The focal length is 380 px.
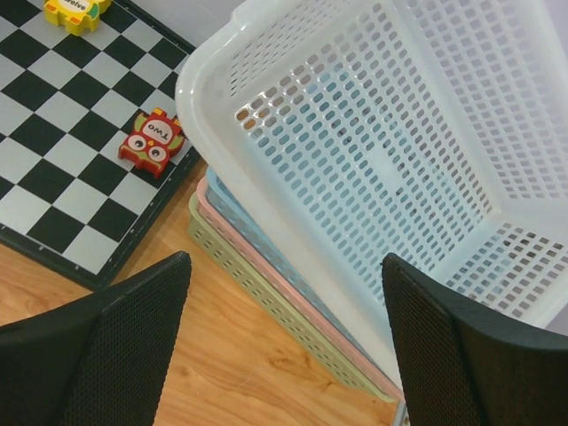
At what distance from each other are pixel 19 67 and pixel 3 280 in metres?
0.217

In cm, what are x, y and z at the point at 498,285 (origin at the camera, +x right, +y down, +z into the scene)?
(21.3, 7.2, 36.8)

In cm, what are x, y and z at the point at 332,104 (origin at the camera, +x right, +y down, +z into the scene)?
(4.4, -9.7, 33.9)

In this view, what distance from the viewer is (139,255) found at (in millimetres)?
413

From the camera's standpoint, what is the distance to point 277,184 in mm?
334

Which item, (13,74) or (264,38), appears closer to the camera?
(264,38)

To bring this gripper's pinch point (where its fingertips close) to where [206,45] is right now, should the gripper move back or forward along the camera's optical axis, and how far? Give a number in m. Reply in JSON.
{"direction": "forward", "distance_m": 0.064}

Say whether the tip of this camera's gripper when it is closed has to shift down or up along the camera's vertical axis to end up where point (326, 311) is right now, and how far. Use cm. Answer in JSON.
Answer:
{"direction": "down", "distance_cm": 6.9}

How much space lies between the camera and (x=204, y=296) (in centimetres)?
42.6

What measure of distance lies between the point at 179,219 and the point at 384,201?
230 mm

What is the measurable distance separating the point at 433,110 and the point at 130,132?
32.4 centimetres

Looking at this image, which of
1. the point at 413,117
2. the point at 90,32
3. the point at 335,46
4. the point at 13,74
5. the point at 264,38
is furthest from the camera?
the point at 90,32

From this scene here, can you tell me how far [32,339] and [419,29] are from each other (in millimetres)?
374

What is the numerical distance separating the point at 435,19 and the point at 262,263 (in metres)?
0.266

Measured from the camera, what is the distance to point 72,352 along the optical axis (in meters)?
0.075

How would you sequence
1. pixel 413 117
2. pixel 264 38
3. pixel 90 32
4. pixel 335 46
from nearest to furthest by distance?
pixel 264 38 < pixel 335 46 < pixel 413 117 < pixel 90 32

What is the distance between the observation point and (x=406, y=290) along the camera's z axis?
11.2cm

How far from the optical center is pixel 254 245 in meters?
0.338

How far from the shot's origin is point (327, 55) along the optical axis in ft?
1.072

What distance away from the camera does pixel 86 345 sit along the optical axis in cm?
8.0

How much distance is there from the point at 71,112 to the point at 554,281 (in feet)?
1.666

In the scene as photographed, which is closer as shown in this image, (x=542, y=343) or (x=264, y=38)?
(x=542, y=343)

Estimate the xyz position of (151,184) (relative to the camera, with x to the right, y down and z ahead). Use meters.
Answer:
(-0.143, -0.031, 0.420)

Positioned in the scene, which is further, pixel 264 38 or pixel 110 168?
pixel 110 168

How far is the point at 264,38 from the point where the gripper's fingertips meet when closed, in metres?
0.153

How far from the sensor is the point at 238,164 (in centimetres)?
22.7

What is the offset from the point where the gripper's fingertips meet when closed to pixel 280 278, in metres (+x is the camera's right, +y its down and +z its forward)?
(-0.003, 0.039, 0.189)
